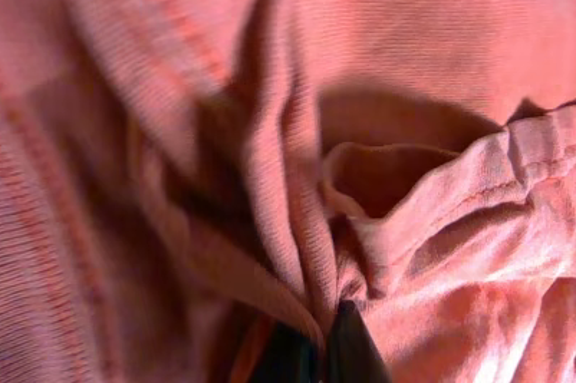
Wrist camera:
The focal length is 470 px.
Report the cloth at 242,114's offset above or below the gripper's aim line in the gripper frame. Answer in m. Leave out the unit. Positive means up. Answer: 0.041
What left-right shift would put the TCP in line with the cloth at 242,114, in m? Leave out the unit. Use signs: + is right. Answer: -0.015
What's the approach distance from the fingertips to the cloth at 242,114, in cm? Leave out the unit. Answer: 1.1
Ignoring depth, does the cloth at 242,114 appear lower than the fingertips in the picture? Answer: no
